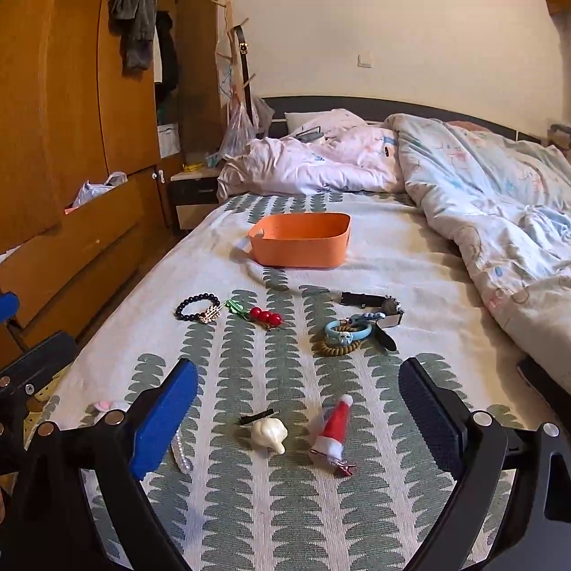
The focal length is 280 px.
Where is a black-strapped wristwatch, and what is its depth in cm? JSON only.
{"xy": [374, 304], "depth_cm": 42.1}
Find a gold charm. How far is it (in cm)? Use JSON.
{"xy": [209, 314], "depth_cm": 42.0}
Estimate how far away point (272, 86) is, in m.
1.418
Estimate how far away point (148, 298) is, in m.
0.464
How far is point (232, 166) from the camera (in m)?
1.008
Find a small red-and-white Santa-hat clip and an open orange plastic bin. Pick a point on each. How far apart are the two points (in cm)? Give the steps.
Small red-and-white Santa-hat clip: at (333, 431), depth ~ 22.5 cm
Open orange plastic bin: at (300, 245), depth ~ 49.8 cm
Offset in the image plane ~ 20.8 cm
Depth offset = 49.8 - 22.5 = 27.3 cm
Straight-line distance = sqrt(offset in the image plane**2 + depth offset**2) = sqrt(20.8**2 + 27.3**2) = 34.3 cm
